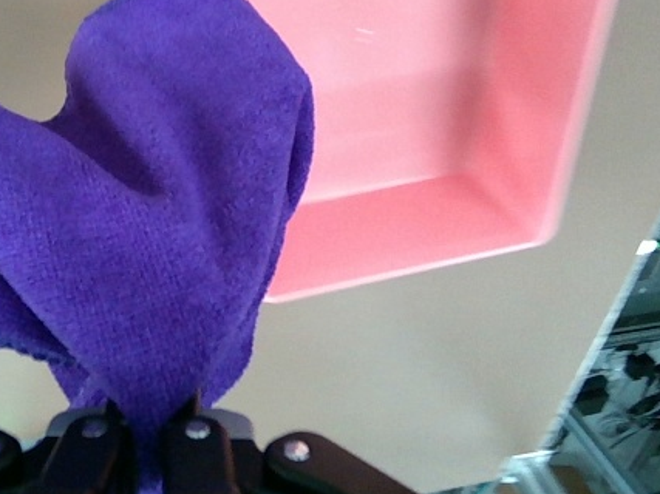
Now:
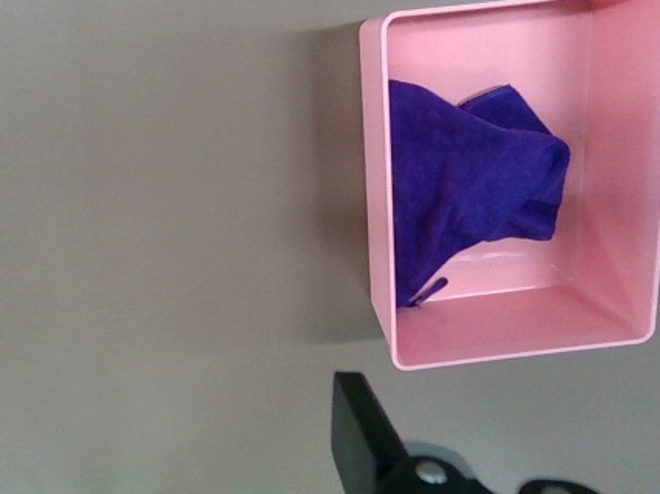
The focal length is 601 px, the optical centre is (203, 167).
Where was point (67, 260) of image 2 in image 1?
out of view
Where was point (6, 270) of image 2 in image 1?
out of view
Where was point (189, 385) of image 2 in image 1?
hidden
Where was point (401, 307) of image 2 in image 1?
hidden
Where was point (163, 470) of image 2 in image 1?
[17, 400]
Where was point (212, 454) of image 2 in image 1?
hidden
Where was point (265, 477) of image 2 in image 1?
hidden
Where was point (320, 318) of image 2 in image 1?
hidden
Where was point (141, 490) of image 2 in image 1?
out of view
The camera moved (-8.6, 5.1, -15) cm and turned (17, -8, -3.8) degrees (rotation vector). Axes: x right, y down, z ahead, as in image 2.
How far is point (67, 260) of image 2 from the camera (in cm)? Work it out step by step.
In image 1: out of view, so can't triangulate
Estimated depth ~ 61.8 cm
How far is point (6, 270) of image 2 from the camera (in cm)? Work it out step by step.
In image 1: out of view, so can't triangulate
Estimated depth ~ 62.0 cm
